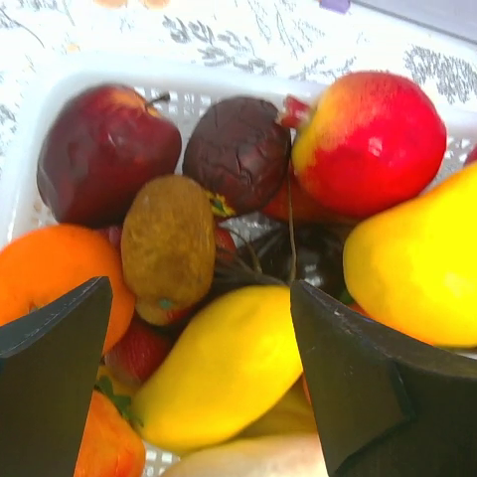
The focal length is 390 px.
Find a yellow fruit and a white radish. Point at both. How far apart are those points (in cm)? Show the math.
Yellow fruit: at (234, 362), depth ≈ 19.2 cm
White radish: at (291, 454), depth ≈ 18.7 cm
Difference across the image ≈ 5.2 cm
Depth difference = 19.2 − 18.7 = 0.5 cm
Distance = √(difference across the image² + depth difference²) = √(5.2² + 0.5²) = 5.2 cm
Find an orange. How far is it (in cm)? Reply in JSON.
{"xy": [44, 263], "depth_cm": 18.0}
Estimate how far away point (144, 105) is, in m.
0.214
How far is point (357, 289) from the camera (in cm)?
18.5
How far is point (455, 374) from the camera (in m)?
0.061
